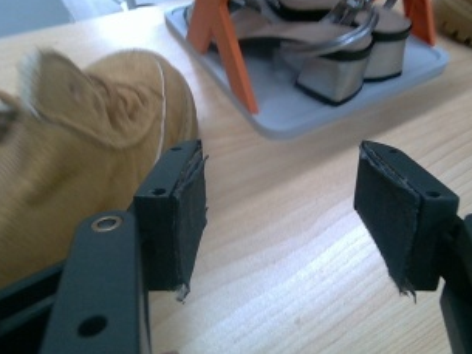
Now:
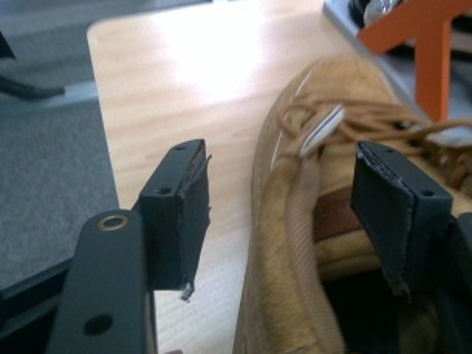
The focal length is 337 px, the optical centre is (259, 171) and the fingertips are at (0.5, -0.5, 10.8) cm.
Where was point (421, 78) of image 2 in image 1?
[227, 68]
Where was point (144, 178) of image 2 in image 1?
out of view
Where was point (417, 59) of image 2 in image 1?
[219, 50]
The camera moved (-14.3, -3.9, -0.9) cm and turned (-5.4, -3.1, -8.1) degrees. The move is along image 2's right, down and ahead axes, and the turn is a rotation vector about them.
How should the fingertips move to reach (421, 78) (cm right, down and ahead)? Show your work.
Same point in image 1: (227, 68)
Lens distortion: small
Corrected for the turn = (227, 68) rotated by (5.4, 3.1, 8.1) degrees = (262, 30)
Parallax in x = 262 − 421 = -159 px
Pixels from centre = 262 − 259 = 3 px
Depth = (focal length × move right − pixels from centre × move ahead) ÷ parallax = (337 × (-14.3) − 3 × (-0.9)) ÷ (-159) = (-4819.1 − (-2.7)) ÷ (-159) = -4816.4 ÷ (-159) = 30.3 cm
Right of the camera ≈ 14.7 cm
Down from the camera ≈ -8.5 cm
From the fingertips = (right, down, depth) − fingertips = (14.7, -8.5, 30.3) − (0.5, -0.5, 10.8) = (14.2, -8.0, 19.5) cm
Between the fingers? no
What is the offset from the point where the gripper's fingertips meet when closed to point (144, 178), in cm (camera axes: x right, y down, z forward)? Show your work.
Same point in image 1: out of view, so can't triangulate
Depth by eye ≈ 26.4 cm
Right of the camera = (x − centre x) × depth ÷ focal length = (144 − 259) × 26.4 ÷ 337 = -9.0 cm
Down from the camera = (y − centre y) × depth ÷ focal length = (178 − 171) × 26.4 ÷ 337 = 0.5 cm
From the fingertips = (right, down, depth) − fingertips = (-9.0, 0.5, 26.4) − (0.5, -0.5, 10.8) = (-9.5, 1.0, 15.6) cm
Between the fingers? no
